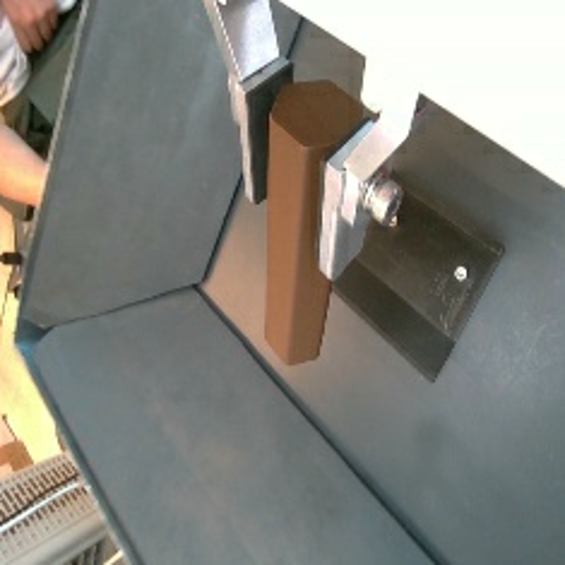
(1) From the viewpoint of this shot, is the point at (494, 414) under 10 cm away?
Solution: No
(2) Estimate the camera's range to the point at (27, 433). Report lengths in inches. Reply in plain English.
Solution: From the viewpoint of this photo, the point at (27, 433) is 82.2 in away.
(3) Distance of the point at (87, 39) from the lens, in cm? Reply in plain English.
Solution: Measured from the camera, the point at (87, 39) is 40.9 cm away.
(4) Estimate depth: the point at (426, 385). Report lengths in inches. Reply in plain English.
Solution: Along the camera's viewing axis, the point at (426, 385) is 14.7 in out.
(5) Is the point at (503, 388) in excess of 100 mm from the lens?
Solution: Yes
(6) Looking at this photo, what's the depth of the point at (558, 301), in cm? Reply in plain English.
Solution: The estimated depth of the point at (558, 301) from the camera is 31.7 cm.
